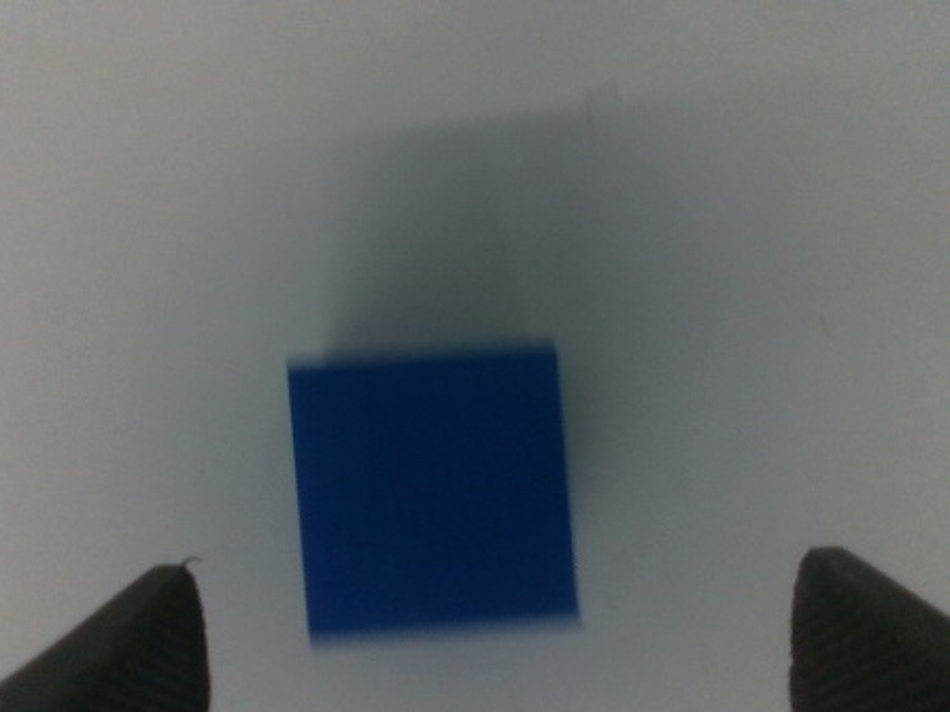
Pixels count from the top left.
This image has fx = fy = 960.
Input: How far should you strafe to line up with the blue cube (centimetres)?
Output: left: 1 centimeter
Input: tcp to the blue cube along the approach axis, how far
Report lengths in centimetres.
Output: ~6 centimeters
